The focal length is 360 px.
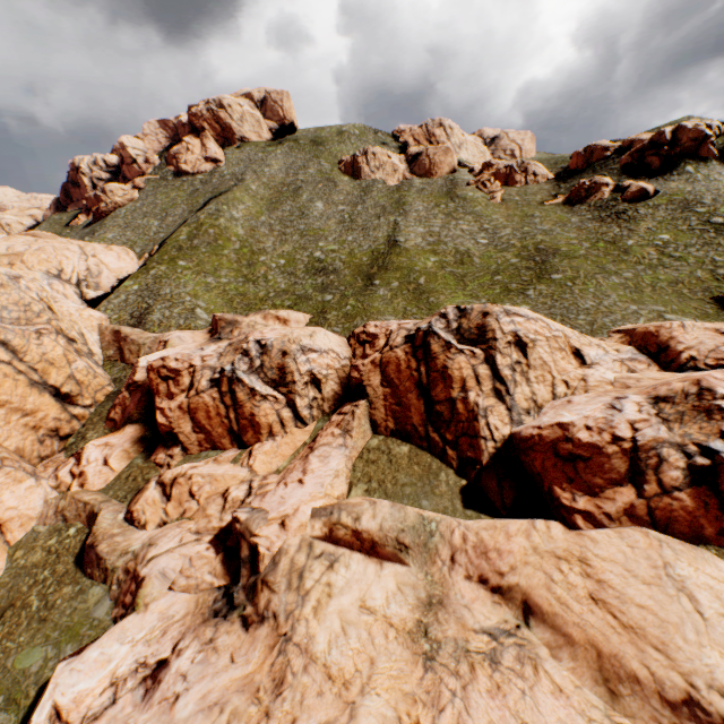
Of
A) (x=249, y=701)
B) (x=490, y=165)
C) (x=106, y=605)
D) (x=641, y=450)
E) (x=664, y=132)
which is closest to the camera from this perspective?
(x=249, y=701)

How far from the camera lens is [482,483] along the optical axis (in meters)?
22.1

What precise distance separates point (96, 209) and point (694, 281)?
102993mm

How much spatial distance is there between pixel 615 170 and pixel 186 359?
222 feet

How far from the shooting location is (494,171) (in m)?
68.8

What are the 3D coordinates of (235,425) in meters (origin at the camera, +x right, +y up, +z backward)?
(-9.96, -5.05, -28.58)

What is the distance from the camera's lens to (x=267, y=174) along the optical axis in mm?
79500

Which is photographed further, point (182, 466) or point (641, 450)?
point (182, 466)

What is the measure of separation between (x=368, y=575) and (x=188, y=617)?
9137 millimetres

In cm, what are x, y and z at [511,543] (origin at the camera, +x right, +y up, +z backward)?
(734, -889, -1773)

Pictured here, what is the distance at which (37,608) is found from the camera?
826 inches

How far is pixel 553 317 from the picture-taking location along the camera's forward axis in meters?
34.5

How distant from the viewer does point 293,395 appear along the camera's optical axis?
94.7ft

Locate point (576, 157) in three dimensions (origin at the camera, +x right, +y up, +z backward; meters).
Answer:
(38.97, 37.12, -65.81)

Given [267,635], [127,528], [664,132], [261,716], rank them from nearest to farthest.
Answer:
[261,716] < [267,635] < [127,528] < [664,132]

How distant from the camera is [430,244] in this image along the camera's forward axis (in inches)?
2060

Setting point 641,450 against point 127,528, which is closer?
point 641,450

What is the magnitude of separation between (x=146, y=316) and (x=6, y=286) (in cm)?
1443

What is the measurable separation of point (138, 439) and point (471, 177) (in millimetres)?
71304

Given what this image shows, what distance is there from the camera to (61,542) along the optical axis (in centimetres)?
2459

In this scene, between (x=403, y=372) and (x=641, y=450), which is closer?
(x=641, y=450)

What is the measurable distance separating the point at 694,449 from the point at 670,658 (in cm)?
906

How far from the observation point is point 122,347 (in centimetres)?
4112
